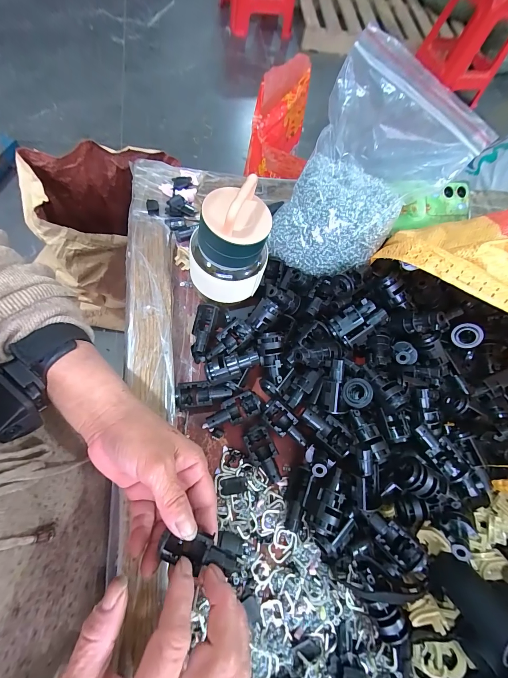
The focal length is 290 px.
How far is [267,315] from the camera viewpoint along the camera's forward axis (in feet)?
0.988

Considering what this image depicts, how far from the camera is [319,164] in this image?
0.303 metres

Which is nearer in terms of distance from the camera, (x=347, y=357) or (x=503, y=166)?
(x=347, y=357)

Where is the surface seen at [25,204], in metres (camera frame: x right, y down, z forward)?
(-0.422, -0.248, 0.538)

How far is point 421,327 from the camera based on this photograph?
296 millimetres

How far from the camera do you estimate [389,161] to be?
0.297 m

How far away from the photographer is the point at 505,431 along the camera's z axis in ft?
0.992

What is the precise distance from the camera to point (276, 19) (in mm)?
1888

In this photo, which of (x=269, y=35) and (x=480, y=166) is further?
(x=269, y=35)

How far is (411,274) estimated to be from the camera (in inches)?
13.11

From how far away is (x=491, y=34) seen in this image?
1.458 meters

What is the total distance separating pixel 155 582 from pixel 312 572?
5.19 inches

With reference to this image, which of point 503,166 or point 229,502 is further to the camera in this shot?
point 503,166

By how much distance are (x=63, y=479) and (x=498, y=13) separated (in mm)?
2394

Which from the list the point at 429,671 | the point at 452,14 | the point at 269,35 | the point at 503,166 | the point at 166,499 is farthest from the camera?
the point at 269,35

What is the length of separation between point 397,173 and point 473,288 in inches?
5.62

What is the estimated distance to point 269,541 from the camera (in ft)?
0.857

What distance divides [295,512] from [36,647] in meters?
0.205

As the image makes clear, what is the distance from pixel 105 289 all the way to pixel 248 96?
1593 millimetres

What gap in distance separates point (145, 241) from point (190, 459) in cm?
24.4

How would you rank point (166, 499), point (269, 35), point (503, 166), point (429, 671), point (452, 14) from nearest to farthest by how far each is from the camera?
point (166, 499), point (429, 671), point (503, 166), point (452, 14), point (269, 35)

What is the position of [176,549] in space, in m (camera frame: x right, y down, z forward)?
(-0.055, 0.148, 0.204)

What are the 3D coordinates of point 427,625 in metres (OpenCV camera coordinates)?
(0.143, 0.234, 0.238)
